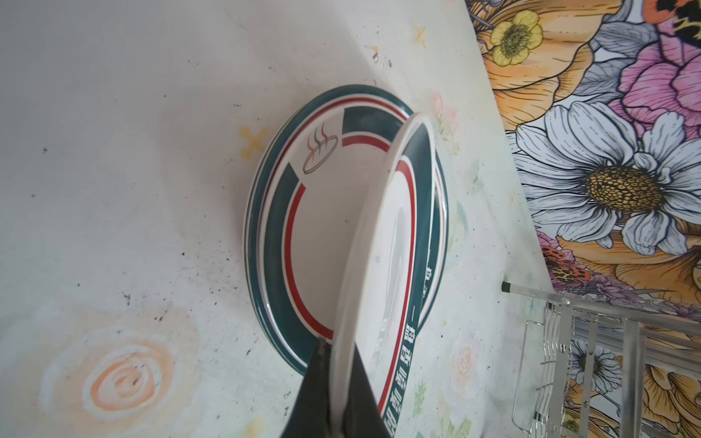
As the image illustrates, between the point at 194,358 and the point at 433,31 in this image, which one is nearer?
the point at 194,358

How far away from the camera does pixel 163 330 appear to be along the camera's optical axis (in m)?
0.131

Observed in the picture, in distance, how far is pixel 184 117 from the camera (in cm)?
13.0

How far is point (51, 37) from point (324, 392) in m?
0.165

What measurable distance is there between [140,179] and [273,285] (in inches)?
3.25

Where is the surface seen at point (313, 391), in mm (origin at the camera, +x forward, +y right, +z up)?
(70, -10, -43)

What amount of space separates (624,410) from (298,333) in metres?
0.420

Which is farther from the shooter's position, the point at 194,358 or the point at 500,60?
the point at 500,60

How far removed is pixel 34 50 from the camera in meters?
0.094

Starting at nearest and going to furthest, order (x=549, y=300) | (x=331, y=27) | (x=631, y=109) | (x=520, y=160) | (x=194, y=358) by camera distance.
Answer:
(x=194, y=358), (x=331, y=27), (x=631, y=109), (x=549, y=300), (x=520, y=160)

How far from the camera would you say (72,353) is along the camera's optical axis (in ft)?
0.355

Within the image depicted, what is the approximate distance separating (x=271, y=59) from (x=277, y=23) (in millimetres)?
23

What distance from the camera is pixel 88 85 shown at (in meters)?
0.105

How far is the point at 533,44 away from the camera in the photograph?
33.3cm

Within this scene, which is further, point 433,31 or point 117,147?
point 433,31

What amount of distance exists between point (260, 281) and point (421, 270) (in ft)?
0.407

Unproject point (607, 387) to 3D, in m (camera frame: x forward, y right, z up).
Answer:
(0.740, 0.674, -0.414)

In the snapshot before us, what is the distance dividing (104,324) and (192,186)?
72 millimetres

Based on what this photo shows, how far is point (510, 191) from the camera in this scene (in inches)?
18.30

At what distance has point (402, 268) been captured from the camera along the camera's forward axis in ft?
0.553

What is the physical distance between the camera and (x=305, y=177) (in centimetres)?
15.8

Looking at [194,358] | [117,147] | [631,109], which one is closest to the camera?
[117,147]

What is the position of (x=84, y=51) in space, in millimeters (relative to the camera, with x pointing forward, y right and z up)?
(103, -117, 69)
